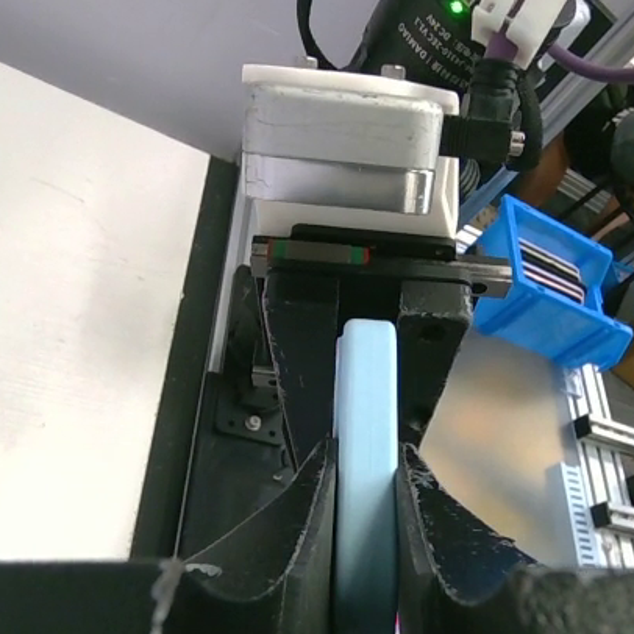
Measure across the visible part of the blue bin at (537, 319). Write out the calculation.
Physical size ≈ 18.4 cm
Edge pixels: (526, 347), (582, 236)
Apparent size = √((582 − 526)² + (347 − 236)²) = 124 px
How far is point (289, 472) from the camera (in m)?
0.57
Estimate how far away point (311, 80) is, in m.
0.13
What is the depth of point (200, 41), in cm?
65.0
